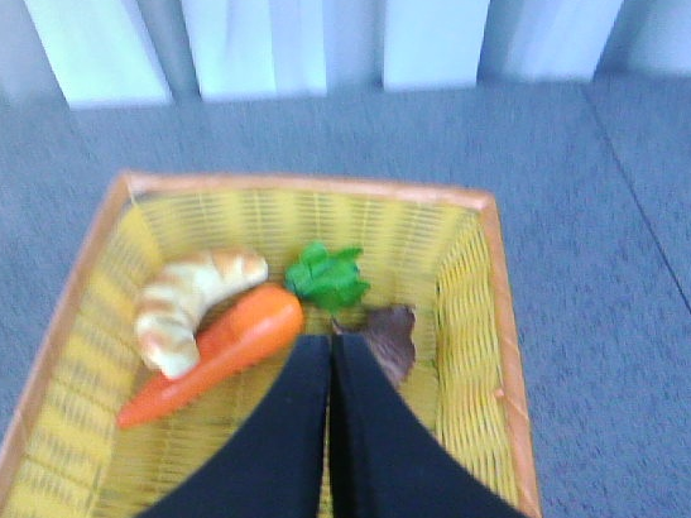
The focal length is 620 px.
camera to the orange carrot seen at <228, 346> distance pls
41.7 centimeters

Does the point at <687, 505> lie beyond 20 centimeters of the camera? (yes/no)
yes

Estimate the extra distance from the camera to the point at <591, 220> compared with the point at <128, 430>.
12.2 centimeters

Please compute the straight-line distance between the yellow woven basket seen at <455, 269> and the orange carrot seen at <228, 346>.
17.6 centimeters

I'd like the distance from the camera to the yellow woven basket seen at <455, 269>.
46.9 centimeters

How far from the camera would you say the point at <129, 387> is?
42.7 centimeters

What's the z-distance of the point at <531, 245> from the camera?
51.9 centimeters

